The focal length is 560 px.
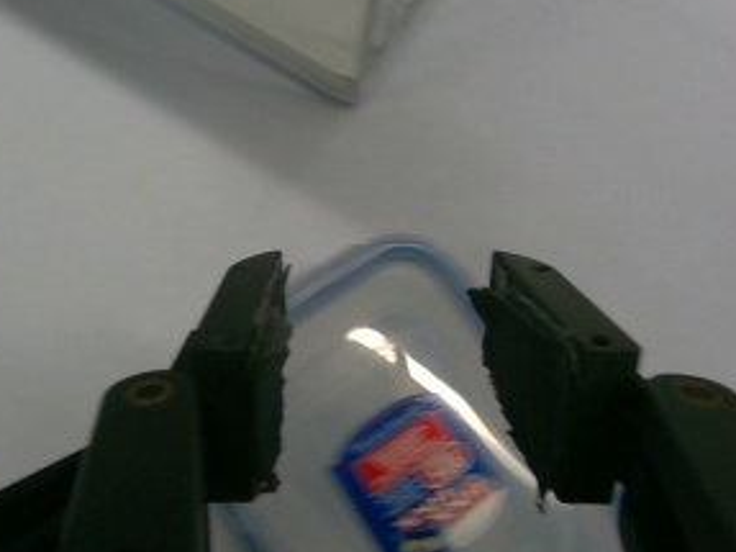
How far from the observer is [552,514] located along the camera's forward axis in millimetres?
202

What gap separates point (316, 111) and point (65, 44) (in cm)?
10.7

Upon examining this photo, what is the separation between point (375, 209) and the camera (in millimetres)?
220

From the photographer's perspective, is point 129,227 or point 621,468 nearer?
point 621,468

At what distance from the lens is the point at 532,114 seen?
23.7 cm

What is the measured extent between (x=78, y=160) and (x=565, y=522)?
8.86 inches

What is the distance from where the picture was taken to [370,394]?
0.204 meters

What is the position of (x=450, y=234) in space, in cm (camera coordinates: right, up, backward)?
(3.2, 1.6, -22.1)

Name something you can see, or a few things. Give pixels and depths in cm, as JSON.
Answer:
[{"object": "container", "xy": [414, 471], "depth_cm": 19.8}, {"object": "basket", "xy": [337, 24], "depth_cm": 22.3}]

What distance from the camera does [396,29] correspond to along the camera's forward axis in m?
0.230

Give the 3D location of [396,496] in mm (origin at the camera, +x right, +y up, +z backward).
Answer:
(10, -77, -196)

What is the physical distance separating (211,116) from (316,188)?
0.171ft

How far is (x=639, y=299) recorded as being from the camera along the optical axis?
22.4 cm

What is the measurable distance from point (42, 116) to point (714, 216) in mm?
275

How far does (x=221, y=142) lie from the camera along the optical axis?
218 mm

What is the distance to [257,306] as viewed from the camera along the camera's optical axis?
8.4 centimetres

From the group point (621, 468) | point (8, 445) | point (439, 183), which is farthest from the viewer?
point (439, 183)

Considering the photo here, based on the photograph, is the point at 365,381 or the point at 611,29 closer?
the point at 365,381
